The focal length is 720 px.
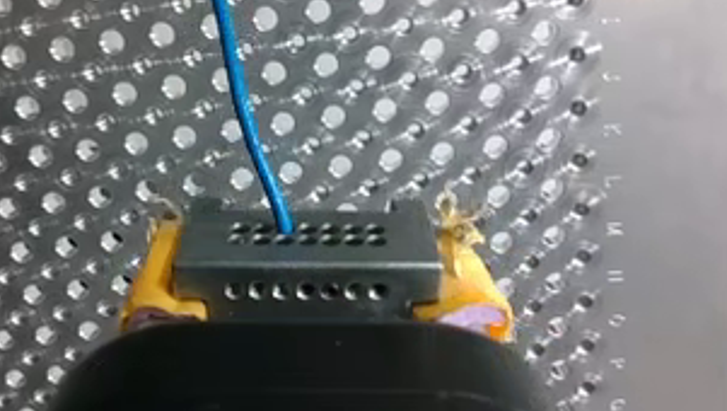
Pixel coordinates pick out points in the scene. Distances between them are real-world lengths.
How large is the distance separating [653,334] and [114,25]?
253mm

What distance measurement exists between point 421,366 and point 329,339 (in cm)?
1.2

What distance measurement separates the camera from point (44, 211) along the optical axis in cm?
29.9

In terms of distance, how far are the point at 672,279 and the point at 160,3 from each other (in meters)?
0.23

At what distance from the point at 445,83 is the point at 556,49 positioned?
0.138 ft

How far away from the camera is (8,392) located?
326 mm

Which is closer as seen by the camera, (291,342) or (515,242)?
(291,342)

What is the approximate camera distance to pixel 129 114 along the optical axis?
28.6 cm

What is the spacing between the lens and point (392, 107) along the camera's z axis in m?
0.28

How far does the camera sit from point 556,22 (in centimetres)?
27.5

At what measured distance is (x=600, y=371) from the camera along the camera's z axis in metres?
0.32

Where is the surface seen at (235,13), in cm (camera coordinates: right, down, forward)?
(-4.8, -7.3, 27.4)

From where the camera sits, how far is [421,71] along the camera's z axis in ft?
0.92

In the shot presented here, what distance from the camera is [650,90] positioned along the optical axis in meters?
0.28

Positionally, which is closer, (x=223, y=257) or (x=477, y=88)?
(x=223, y=257)

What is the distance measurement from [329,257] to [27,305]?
24.0 cm

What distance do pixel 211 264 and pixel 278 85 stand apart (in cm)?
17.2

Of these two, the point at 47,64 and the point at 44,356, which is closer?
the point at 47,64

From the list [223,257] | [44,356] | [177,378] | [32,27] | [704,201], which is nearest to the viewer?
[177,378]

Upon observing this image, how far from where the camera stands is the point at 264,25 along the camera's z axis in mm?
276

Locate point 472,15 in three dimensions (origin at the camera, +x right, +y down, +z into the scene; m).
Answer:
(0.040, -0.070, 0.274)

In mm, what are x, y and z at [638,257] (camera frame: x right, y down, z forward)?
(111, 21, 304)

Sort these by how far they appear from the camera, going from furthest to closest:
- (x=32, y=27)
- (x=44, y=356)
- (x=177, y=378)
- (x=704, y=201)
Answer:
1. (x=44, y=356)
2. (x=704, y=201)
3. (x=32, y=27)
4. (x=177, y=378)
